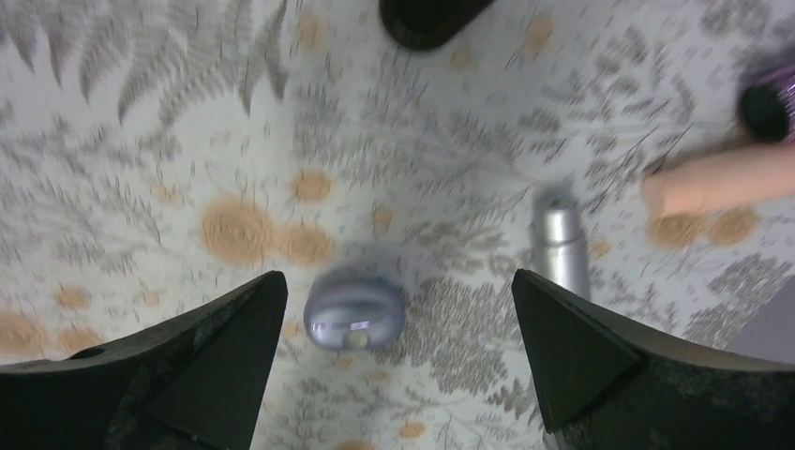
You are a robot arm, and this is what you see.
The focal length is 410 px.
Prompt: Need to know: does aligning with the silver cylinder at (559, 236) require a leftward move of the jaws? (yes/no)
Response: no

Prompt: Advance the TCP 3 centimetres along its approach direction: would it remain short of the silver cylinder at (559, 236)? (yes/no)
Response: yes

